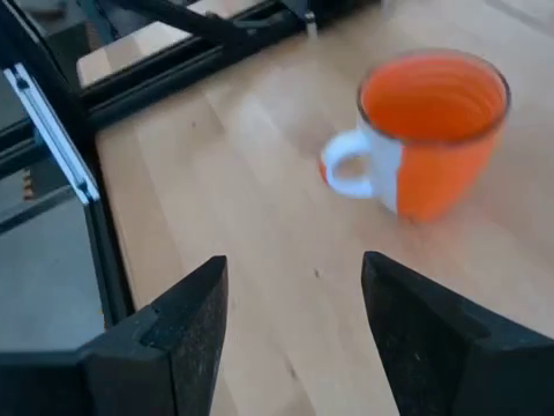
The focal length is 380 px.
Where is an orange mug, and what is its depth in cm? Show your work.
Pixel: (434, 94)
Opposite edges: (379, 199), (464, 53)
Size in the image = sqrt((464 - 379)^2 + (199 - 53)^2) = 169 px
Real size: about 11.0 cm
Distance from the camera = focal length * real size / size in the image = 380 * 11.0 / 169 = 24.7 cm
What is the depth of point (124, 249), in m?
0.350
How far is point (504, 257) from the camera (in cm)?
26.5
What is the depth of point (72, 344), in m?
1.226
